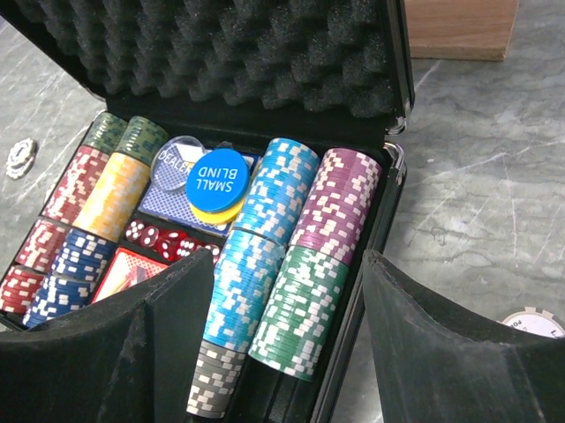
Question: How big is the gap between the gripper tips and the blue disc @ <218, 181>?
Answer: 141 mm.

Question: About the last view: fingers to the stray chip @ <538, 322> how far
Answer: 152 mm.

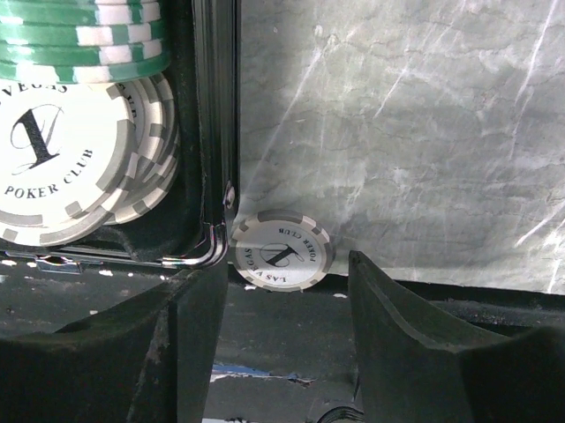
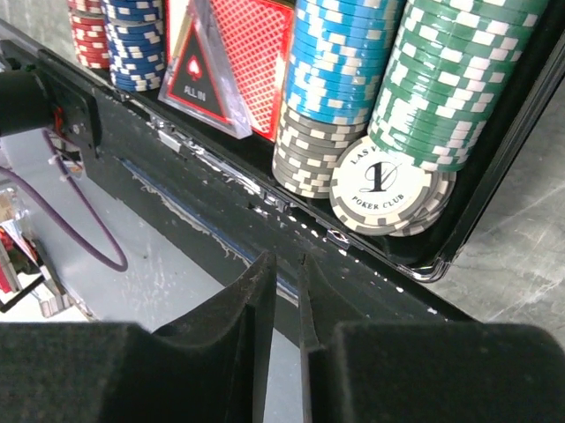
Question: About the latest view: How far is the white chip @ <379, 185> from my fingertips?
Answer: 47 mm.

